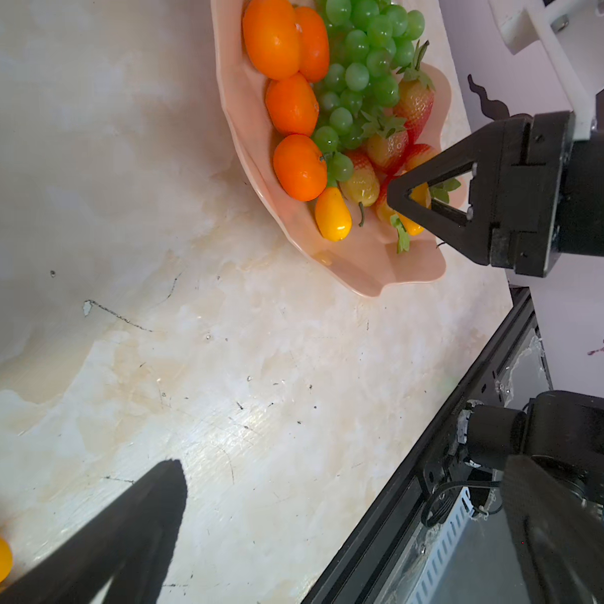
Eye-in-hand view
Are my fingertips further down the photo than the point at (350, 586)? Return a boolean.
False
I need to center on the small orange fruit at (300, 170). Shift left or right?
left
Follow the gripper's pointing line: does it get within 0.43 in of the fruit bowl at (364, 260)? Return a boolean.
False
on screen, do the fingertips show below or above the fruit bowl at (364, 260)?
Below
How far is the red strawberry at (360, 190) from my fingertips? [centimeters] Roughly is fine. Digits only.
22
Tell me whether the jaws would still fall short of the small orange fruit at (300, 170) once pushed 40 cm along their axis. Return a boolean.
False
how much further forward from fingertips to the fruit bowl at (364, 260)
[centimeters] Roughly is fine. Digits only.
19
